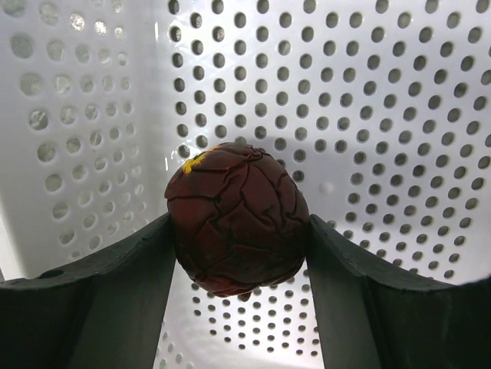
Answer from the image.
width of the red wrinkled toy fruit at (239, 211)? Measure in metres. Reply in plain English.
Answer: The true width of the red wrinkled toy fruit at (239, 211) is 0.059 metres.
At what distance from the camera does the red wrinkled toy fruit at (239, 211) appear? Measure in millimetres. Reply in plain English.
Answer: The camera sees the red wrinkled toy fruit at (239, 211) at a depth of 118 millimetres.
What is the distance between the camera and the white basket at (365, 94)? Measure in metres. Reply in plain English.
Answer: The camera is separated from the white basket at (365, 94) by 0.148 metres.
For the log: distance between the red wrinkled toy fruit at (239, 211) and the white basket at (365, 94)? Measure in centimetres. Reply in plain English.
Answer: The Euclidean distance from the red wrinkled toy fruit at (239, 211) to the white basket at (365, 94) measures 8.7 centimetres.
